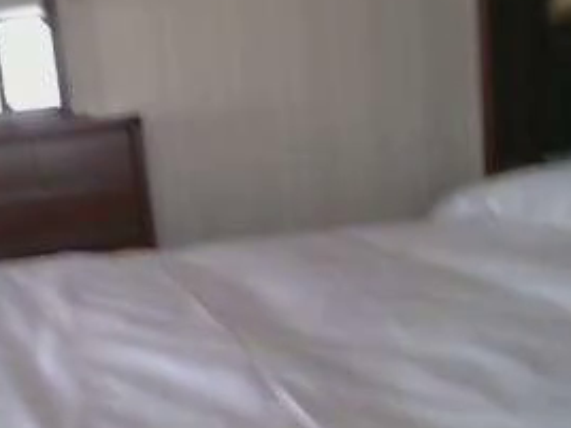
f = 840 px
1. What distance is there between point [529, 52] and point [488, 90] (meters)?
about 0.22 metres
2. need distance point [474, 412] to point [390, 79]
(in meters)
about 3.23 metres
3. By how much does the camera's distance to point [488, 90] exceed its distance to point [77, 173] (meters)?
about 0.84 metres
